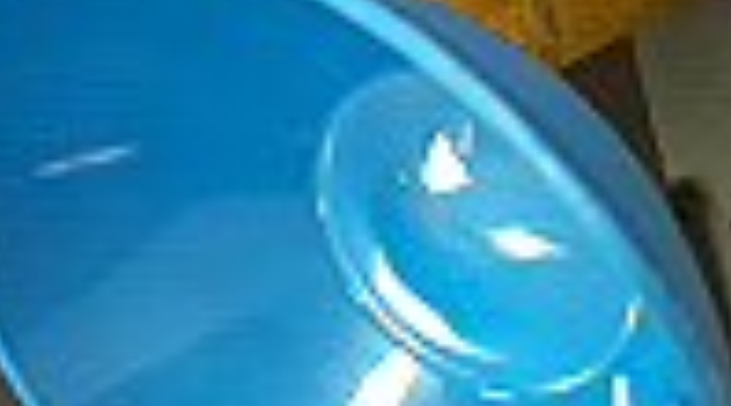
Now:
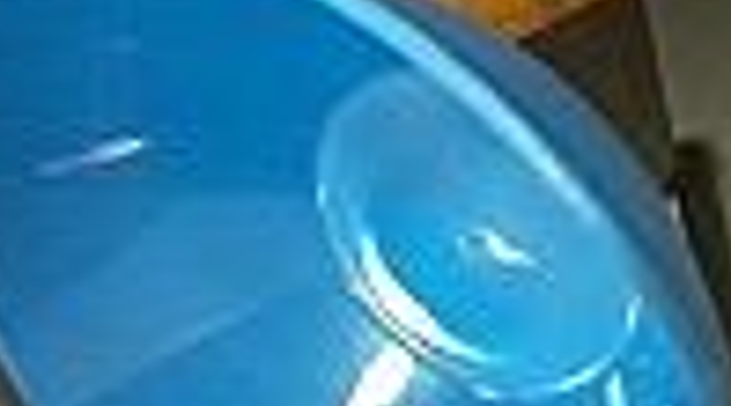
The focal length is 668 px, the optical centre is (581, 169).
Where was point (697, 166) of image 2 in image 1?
[690, 204]
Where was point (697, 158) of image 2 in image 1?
[690, 197]
